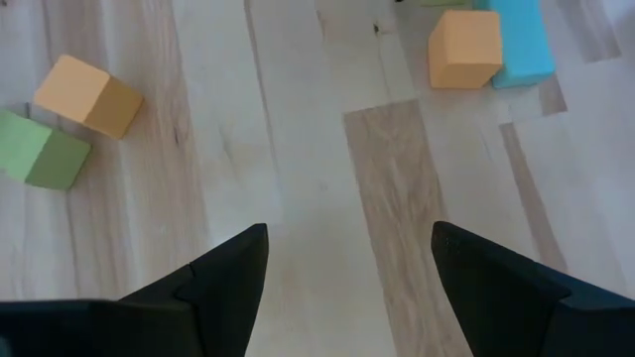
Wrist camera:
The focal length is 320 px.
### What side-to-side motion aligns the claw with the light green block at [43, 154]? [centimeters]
14.9 centimeters left, more or less.

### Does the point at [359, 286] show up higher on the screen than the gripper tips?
No.

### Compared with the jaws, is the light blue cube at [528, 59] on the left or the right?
Should be right.

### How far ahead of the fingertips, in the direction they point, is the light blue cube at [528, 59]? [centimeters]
9.4 centimeters ahead.

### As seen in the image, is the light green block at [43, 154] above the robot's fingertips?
Yes.

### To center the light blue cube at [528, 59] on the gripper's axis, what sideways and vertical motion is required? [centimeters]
Move the gripper 10.5 centimeters right and 5.9 centimeters up.

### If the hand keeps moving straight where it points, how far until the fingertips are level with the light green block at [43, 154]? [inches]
The light green block at [43, 154]: 2.2 inches.

